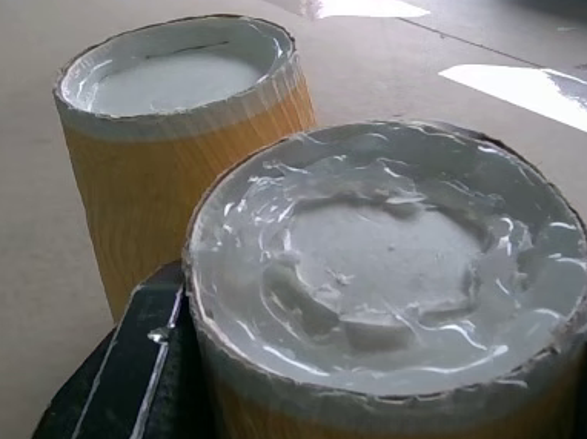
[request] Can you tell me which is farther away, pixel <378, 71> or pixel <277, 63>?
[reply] Pixel <378, 71>
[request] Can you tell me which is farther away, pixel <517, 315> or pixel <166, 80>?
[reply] Pixel <166, 80>
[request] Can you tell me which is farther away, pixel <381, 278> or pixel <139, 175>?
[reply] Pixel <139, 175>
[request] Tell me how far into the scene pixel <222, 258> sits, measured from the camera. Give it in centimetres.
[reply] Roughly 7.6 cm
